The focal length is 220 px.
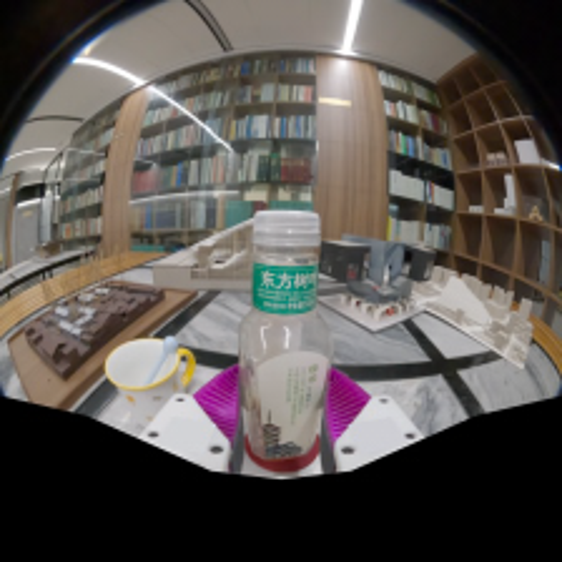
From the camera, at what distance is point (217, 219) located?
2.168 metres

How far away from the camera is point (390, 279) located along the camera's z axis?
0.559 meters

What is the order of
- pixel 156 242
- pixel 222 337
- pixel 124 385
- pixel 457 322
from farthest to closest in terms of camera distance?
pixel 156 242 > pixel 457 322 > pixel 222 337 > pixel 124 385

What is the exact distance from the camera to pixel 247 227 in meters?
0.739

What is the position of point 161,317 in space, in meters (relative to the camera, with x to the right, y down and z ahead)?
(-0.285, 0.088, 0.463)

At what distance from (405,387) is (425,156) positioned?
100.91 inches

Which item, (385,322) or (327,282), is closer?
(385,322)

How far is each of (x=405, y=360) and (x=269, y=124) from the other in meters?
2.326

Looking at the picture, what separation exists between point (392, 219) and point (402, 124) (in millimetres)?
1228

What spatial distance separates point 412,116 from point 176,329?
9.460ft

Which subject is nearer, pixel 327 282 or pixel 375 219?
pixel 327 282

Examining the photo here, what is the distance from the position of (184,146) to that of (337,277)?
2395 mm

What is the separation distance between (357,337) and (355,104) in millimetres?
2428

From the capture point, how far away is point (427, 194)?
6.086 feet

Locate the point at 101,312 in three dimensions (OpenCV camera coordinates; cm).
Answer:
(-39.9, 7.1, 35.7)

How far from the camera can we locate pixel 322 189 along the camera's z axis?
77.79 inches

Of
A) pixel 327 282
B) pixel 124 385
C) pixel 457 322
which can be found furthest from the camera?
pixel 327 282

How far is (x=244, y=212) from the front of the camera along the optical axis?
2123 millimetres

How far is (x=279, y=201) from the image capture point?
207.8cm

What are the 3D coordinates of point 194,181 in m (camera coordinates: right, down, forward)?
(-0.940, -1.066, 2.072)

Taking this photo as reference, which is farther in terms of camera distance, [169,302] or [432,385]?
[169,302]

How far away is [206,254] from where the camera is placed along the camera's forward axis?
69.8cm

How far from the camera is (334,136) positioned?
180.8cm
